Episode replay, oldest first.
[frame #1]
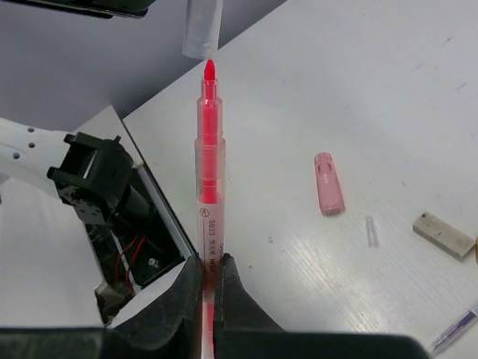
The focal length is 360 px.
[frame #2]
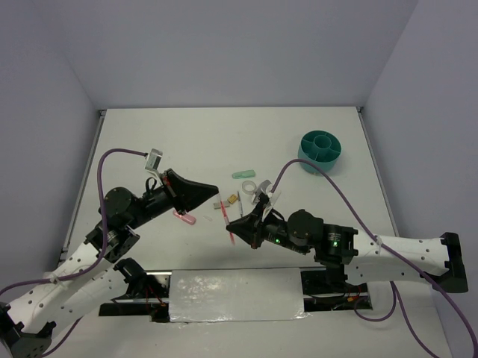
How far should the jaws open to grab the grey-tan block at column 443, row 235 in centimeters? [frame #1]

The estimated width of the grey-tan block at column 443, row 235 is 2.4 cm.

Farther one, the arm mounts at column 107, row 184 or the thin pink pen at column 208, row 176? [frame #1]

Measured from the camera, the farther of the arm mounts at column 107, row 184 and the thin pink pen at column 208, row 176 is the arm mounts.

